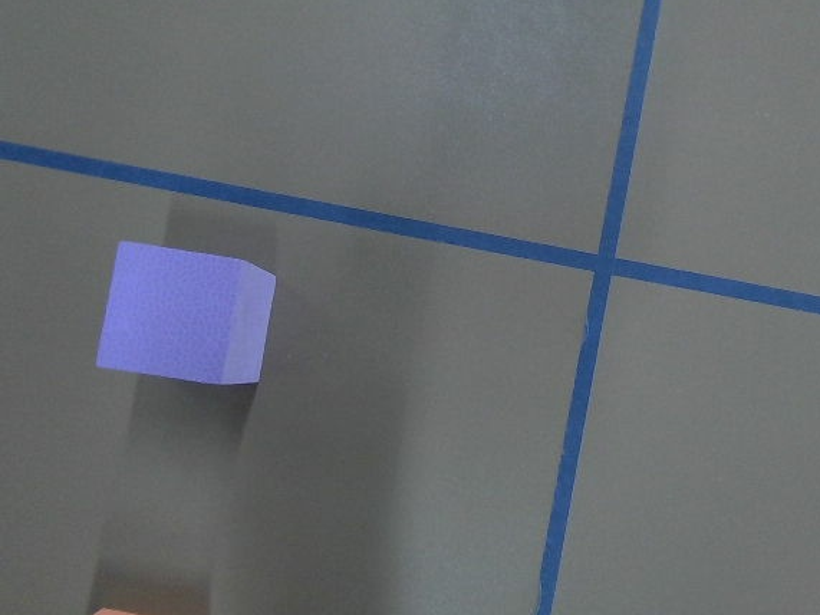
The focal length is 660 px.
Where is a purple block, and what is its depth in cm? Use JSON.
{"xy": [187, 312], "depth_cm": 31.6}
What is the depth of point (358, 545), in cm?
37.0
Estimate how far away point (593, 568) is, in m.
0.372
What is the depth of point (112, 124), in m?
0.380
